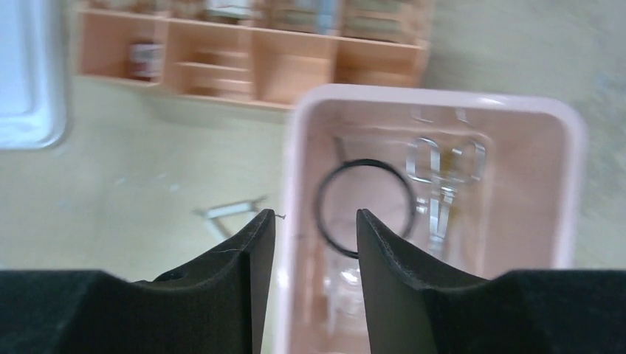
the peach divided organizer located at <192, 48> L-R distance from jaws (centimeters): left 14
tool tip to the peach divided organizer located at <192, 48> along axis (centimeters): 25
